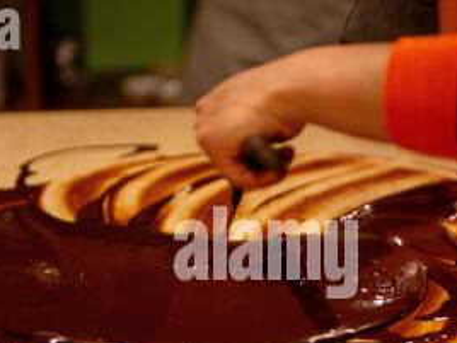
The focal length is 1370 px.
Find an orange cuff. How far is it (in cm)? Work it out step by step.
Location: (427, 94)
Endpoints: (425, 152), (427, 38)
Apparent size = sqrt((427 - 425)^2 + (152 - 38)^2) = 114 px
Physical size: about 10.0 cm
Distance = focal length * physical size / apparent size = 1370 * 10.0 / 114 = 120.2 cm
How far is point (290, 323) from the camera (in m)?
1.322
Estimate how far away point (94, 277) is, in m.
1.398
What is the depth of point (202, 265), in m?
1.432
